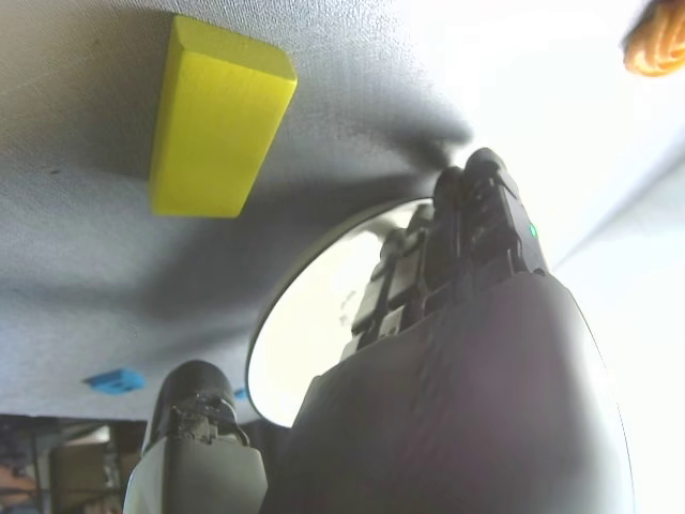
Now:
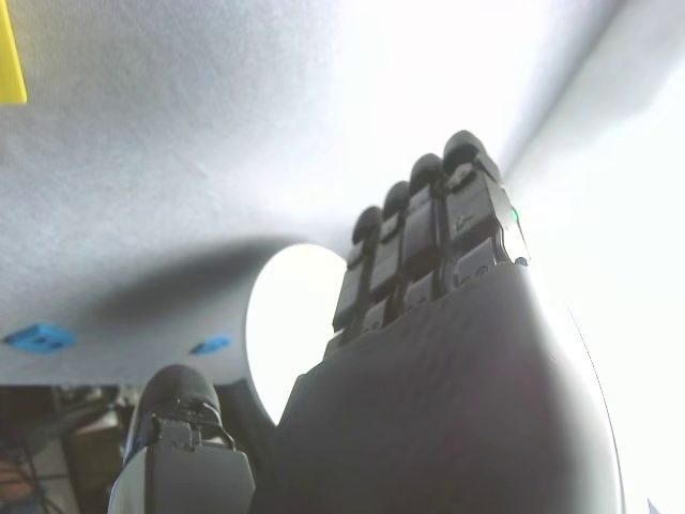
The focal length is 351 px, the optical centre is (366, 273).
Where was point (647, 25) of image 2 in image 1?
out of view
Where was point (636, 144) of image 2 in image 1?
out of view
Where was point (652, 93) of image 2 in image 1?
out of view
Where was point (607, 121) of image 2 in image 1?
out of view
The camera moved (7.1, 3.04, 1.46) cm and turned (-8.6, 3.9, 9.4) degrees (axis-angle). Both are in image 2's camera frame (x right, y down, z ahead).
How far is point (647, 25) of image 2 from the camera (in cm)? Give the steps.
In image 1: out of view, so can't triangulate
Depth by eye ≈ 26.3 cm
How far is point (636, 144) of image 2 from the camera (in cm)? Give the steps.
In image 1: out of view, so can't triangulate
Depth by eye ≈ 32.6 cm
